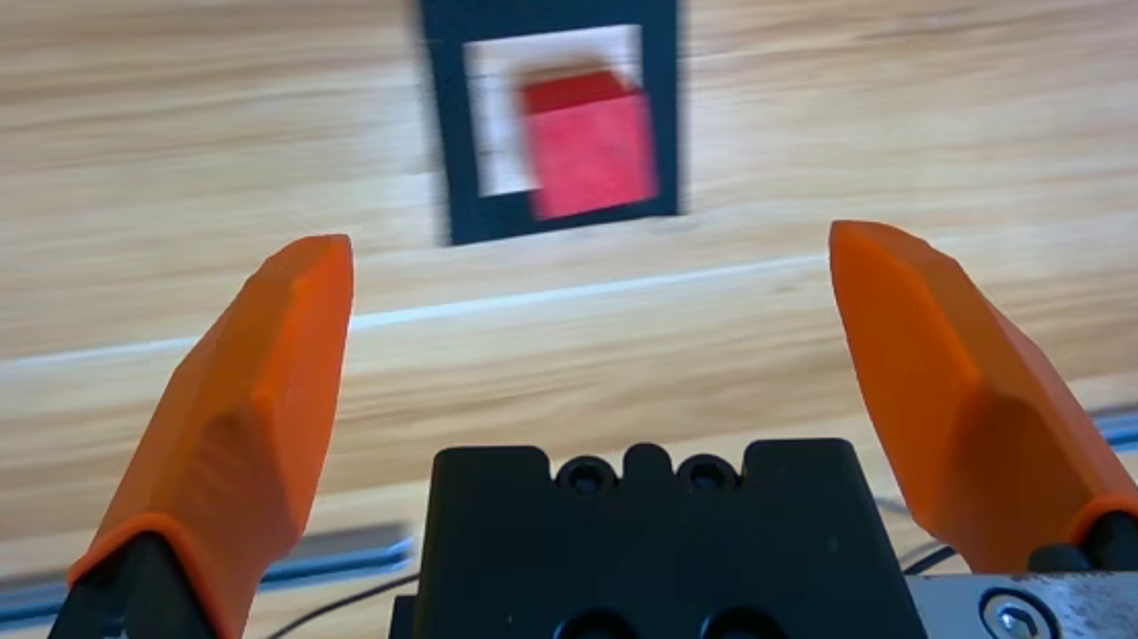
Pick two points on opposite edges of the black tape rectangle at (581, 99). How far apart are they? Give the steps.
Physical span ≈ 9.7 cm
Edges: (436, 119), (680, 86)
Span in pixels = sqrt((680 - 436)^2 + (119 - 86)^2) = 246 px
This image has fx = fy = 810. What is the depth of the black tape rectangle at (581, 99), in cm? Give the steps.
Distance from the camera = focal length * physical span / span in pixels = 810 * 9.7 / 246 = 31.9 cm
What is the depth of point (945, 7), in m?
0.323
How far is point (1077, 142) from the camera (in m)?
0.356
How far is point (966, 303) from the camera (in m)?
0.104
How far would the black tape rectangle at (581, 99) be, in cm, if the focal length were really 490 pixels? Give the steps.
Distance from the camera = focal length * physical span / span in pixels = 490 * 9.7 / 246 = 19.3 cm
